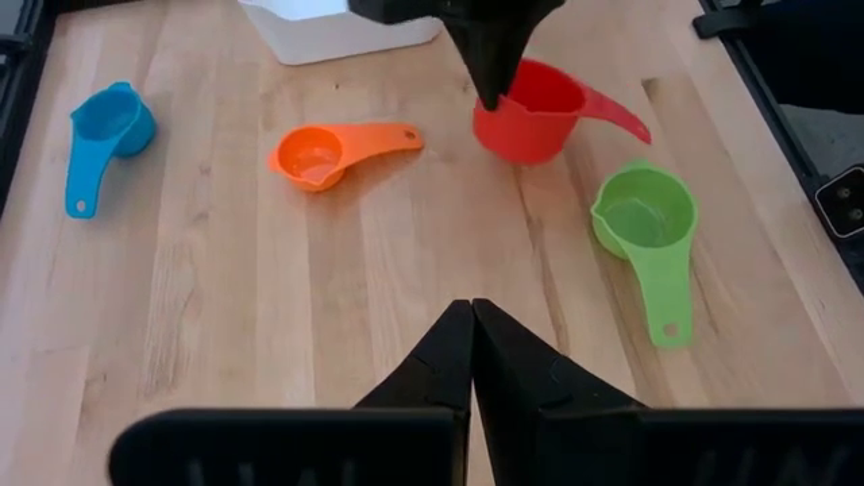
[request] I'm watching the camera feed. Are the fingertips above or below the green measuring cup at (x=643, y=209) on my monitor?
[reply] below
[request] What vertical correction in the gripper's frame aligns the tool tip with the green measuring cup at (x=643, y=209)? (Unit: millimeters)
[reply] 37 down
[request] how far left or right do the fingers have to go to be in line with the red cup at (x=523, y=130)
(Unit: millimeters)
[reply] 52 to the right
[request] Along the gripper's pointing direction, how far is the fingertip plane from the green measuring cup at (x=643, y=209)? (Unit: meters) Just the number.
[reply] 0.249
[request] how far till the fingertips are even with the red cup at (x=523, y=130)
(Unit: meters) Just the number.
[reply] 0.230
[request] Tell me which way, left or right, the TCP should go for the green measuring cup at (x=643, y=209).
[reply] right
